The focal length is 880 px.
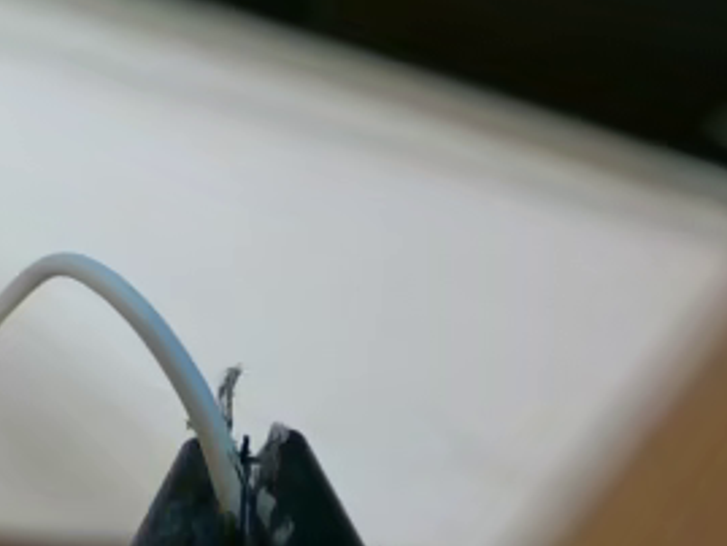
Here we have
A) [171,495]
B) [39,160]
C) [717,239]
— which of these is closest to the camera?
[171,495]

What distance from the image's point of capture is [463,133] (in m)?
0.503

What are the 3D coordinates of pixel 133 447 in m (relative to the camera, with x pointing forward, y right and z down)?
(0.570, -0.151, 0.114)

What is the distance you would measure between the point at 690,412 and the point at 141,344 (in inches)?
15.74

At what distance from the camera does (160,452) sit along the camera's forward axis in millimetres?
580

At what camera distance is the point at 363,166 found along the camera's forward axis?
0.483 metres

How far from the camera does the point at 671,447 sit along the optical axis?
2.252 feet

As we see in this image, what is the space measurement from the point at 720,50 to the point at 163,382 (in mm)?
435

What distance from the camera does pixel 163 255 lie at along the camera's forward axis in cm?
47.7

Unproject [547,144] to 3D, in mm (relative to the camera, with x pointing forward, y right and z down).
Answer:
(545, 108, -78)

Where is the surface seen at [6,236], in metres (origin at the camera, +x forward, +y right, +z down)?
(0.437, -0.186, -0.018)

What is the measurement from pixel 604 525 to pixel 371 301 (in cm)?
30.5

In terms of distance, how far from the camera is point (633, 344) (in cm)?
65.7

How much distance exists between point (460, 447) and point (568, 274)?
0.536 ft

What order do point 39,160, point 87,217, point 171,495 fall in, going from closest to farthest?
1. point 171,495
2. point 39,160
3. point 87,217

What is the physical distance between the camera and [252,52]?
445 millimetres

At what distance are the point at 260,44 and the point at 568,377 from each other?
343mm

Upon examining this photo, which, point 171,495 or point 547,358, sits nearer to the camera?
point 171,495

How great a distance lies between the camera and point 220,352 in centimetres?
53.7

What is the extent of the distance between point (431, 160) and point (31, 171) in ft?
0.712

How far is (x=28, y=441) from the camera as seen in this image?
21.18 inches

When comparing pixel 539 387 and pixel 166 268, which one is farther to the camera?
pixel 539 387

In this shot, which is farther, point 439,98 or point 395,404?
point 395,404
